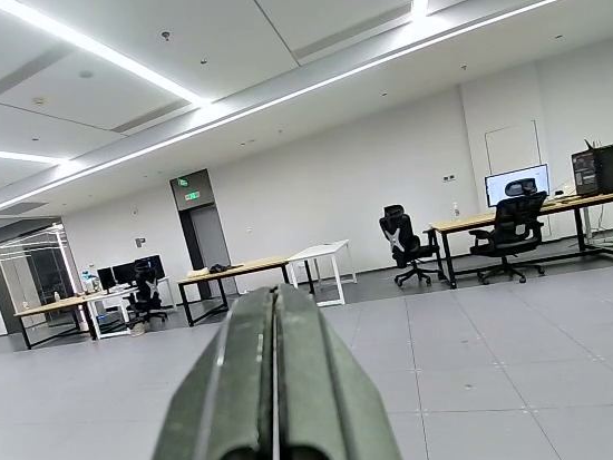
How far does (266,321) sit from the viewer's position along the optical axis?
0.249 ft

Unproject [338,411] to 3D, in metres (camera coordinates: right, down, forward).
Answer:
(0.006, 0.031, 0.056)

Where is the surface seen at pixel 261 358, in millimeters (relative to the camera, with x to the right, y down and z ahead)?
(-9, 26, 66)

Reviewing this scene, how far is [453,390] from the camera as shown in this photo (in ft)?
5.179

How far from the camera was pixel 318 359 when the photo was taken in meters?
0.065

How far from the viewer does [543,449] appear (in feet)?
3.769

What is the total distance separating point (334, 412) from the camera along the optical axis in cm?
5.6

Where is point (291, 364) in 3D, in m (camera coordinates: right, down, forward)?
(-0.003, 0.026, 0.064)

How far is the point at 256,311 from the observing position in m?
0.079

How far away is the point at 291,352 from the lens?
2.62 inches

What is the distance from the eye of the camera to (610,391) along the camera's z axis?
1.365 metres

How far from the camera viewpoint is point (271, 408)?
5.9 centimetres
